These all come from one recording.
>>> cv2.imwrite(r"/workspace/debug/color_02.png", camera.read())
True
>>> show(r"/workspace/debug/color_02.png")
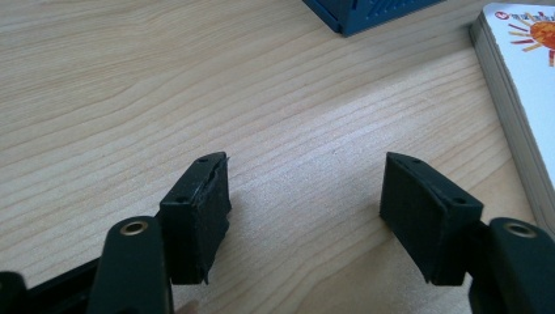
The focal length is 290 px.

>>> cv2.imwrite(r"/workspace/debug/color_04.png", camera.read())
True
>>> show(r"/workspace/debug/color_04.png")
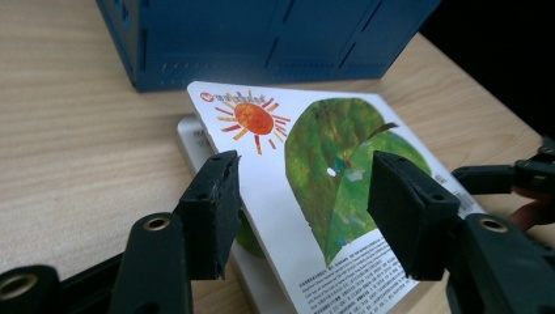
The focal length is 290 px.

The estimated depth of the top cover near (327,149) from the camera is 16.9 centimeters.
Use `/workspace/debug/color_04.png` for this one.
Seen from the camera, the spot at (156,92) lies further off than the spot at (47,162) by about 4.9 centimeters.
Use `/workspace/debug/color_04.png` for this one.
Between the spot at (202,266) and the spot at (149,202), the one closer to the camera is the spot at (202,266).
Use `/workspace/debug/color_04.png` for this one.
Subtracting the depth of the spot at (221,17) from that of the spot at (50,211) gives -4.3 centimeters.
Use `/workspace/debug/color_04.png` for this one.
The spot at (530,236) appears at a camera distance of 23.7 centimeters.
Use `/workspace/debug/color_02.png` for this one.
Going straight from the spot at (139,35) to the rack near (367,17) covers 12.6 centimeters.
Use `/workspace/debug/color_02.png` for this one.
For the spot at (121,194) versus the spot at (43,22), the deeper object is the spot at (43,22).
